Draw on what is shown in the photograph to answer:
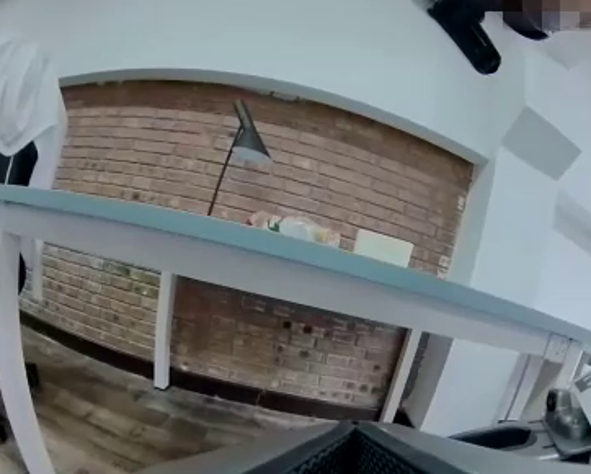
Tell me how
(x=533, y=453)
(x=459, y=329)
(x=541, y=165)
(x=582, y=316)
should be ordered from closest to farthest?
(x=533, y=453)
(x=459, y=329)
(x=541, y=165)
(x=582, y=316)

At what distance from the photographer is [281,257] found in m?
0.260

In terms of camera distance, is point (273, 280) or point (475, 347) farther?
point (475, 347)

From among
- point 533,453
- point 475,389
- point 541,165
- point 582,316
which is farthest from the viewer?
point 582,316

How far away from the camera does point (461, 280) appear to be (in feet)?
2.861

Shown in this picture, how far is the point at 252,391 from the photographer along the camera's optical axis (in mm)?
993

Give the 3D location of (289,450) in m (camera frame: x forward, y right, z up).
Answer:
(0.067, -0.006, -0.073)

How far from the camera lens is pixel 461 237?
97.7cm

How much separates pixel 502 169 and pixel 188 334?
5.120 ft

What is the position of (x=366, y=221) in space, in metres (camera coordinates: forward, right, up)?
(1.050, 0.301, 0.074)

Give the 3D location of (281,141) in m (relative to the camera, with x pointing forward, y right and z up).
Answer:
(1.107, -0.067, 0.416)

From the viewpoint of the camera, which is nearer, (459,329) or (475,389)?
(459,329)

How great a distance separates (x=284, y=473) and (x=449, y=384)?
43.07 inches

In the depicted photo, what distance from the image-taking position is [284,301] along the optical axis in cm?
102.9

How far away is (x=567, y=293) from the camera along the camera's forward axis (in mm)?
920

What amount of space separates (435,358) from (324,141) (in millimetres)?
1080

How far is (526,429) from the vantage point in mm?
108

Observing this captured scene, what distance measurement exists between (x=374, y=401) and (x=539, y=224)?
116.4 centimetres

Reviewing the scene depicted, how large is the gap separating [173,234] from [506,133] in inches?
48.62

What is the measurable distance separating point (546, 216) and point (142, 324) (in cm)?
195.8

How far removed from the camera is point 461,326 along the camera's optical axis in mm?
257

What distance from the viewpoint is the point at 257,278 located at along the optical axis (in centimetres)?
27.8

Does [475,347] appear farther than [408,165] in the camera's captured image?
No
